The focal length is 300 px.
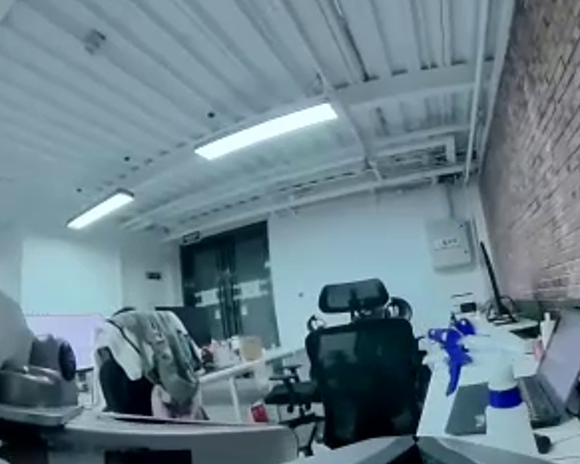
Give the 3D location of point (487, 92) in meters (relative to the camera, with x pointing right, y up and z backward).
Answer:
(1.406, 1.159, -1.916)

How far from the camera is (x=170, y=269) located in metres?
4.925

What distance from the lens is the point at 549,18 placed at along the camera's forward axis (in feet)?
2.584

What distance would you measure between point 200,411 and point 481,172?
3.247m

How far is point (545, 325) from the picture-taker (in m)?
0.742

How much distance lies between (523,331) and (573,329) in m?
0.856

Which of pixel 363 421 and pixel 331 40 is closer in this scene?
pixel 363 421

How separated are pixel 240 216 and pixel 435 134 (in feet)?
8.808

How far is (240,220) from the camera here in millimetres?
4507

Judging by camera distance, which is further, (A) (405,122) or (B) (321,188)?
(B) (321,188)

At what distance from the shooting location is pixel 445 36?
1.778 metres

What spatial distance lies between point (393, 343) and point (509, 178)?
1523 millimetres

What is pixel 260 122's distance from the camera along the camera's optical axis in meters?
2.243

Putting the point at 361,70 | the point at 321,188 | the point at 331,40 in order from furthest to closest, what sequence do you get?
1. the point at 321,188
2. the point at 361,70
3. the point at 331,40

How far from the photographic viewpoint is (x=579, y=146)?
74.5 cm

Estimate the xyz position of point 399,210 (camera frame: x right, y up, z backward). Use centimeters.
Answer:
(129.0, 29.1, -351.0)

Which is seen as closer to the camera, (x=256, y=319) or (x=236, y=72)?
(x=236, y=72)

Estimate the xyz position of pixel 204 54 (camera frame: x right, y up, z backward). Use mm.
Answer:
(-653, 1200, -2104)

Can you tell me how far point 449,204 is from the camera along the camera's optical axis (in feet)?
10.608

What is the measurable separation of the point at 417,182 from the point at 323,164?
124.3cm

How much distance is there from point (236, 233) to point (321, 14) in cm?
323.9

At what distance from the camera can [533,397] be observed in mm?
503

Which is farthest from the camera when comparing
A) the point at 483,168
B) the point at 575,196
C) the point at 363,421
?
the point at 483,168
